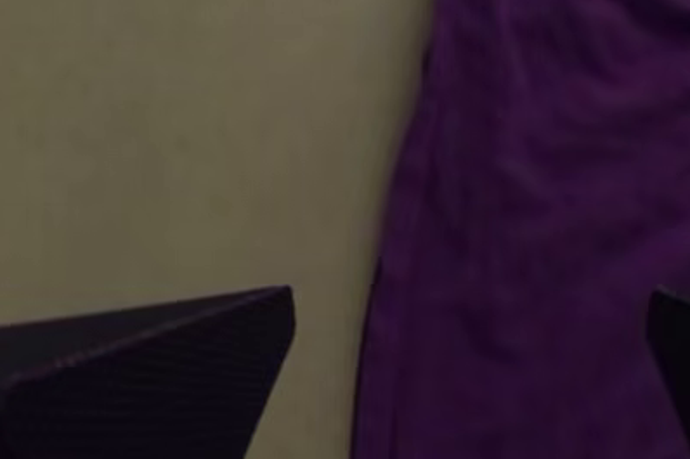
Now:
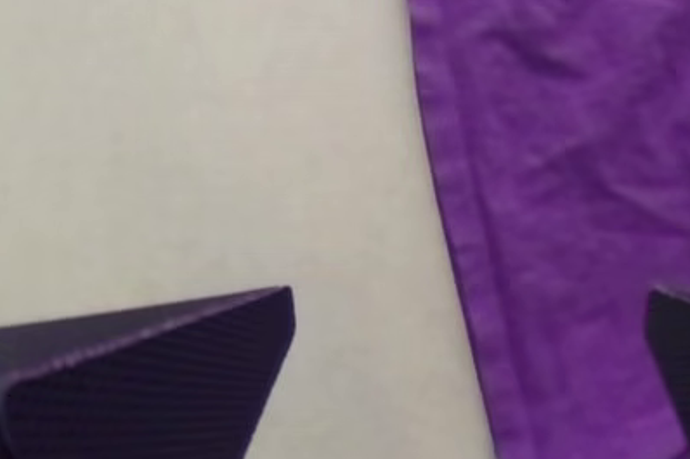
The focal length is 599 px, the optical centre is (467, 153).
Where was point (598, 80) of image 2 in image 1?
[534, 376]
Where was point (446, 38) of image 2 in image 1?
[407, 297]
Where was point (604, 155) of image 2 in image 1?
[515, 443]
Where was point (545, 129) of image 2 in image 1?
[470, 407]
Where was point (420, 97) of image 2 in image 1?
[364, 348]
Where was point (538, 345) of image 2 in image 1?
out of view
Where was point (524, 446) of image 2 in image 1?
out of view
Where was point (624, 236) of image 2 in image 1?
out of view
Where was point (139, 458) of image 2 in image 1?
on the gripper
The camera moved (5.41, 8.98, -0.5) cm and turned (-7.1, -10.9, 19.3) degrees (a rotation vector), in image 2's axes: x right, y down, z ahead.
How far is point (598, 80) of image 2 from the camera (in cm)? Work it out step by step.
Match in image 1: (534, 376)
Lens distortion: too large to triangulate
Depth ≈ 30.0 cm
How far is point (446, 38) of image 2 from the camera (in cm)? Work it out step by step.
Match in image 1: (407, 297)
Lens distortion: small
With the camera's turn undone = (407, 297) rotated by (7.1, 10.9, -19.3) degrees = (557, 215)
Shift in y = 215 - 38 = 177 px
Pixels from centre = 215 - 153 = 62 px
Depth = (focal length · move down - pixels from centre · move ahead) / shift = (599 · 8.98 - 62 · (-0.5)) / 177 = (5379.02 - (-31)) / 177 = 5410.02 / 177 = 30.6 cm
